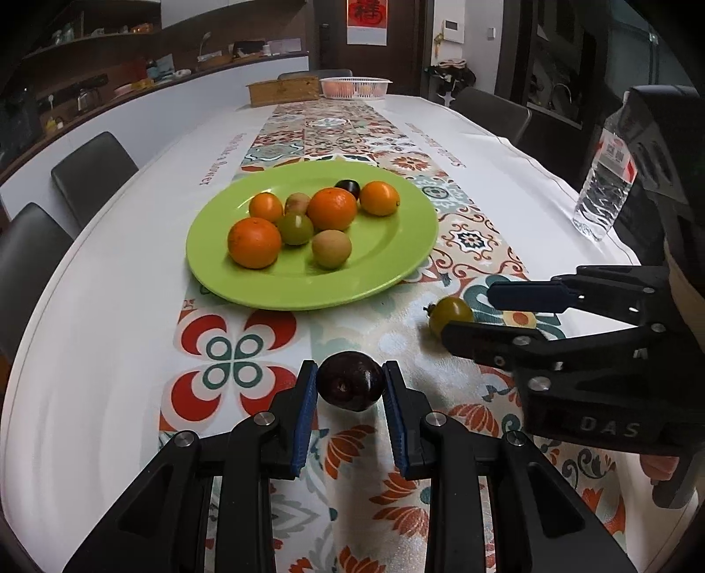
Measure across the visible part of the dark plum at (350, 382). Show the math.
Real size ~ 2.6 cm
Opposite edges: (344, 409), (358, 351)
Size in pixels = sqrt((358 - 344)**2 + (409 - 351)**2) = 60 px
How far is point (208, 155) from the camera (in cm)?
40.5
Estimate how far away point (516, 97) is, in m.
1.19
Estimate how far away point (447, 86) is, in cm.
145.3
